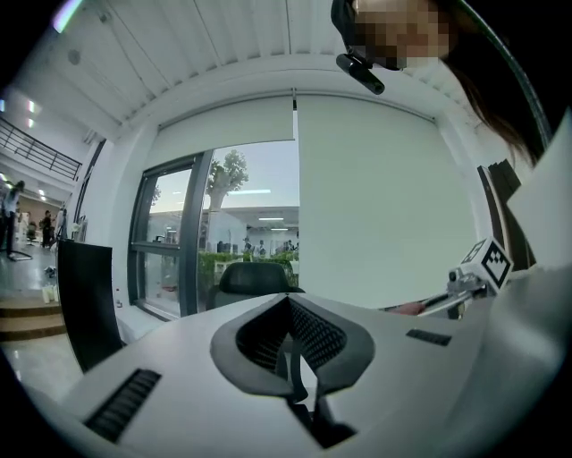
[INFO] distance camera to the surface at (x=170, y=173): 44 in.
[INFO] the surface at (x=402, y=250) or the surface at (x=203, y=273) farther away: The surface at (x=203, y=273).
[INFO] the surface at (x=247, y=199) distance from lens: 40 in.
[INFO] lens-to-surface at (x=388, y=173) distance: 32 in.
[INFO] the surface at (x=355, y=233) z-depth: 31 in.
